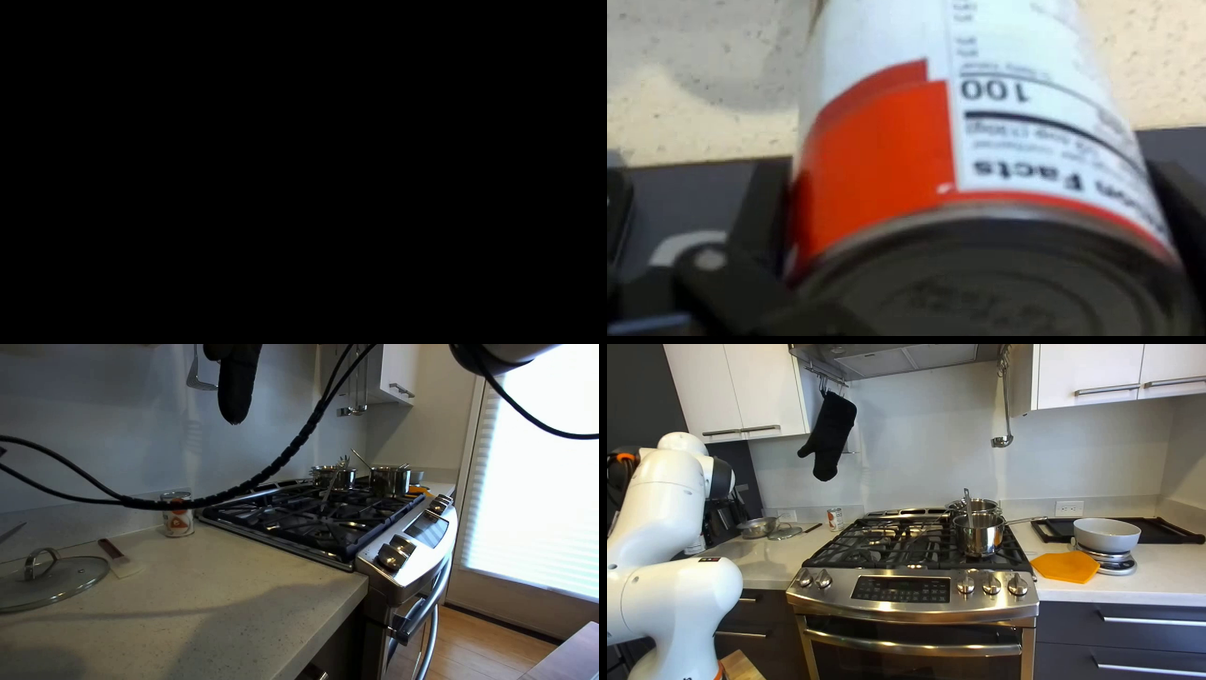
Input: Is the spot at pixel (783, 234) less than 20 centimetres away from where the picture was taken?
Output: yes
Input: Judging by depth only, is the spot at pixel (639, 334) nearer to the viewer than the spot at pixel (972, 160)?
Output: yes
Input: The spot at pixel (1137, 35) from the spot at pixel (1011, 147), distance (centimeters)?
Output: 17.7 centimetres
